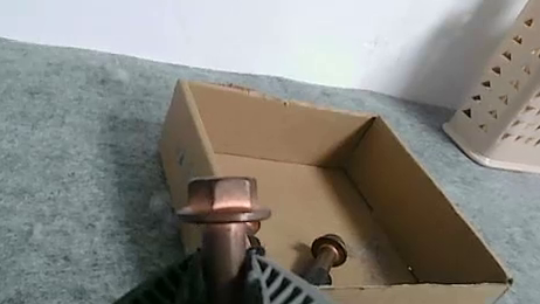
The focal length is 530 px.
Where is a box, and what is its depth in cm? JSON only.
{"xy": [297, 143], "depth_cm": 37.2}
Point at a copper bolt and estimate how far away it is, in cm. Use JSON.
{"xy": [222, 205], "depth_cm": 10.9}
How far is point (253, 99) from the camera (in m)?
0.335
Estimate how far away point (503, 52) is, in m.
0.488
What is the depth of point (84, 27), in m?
0.400
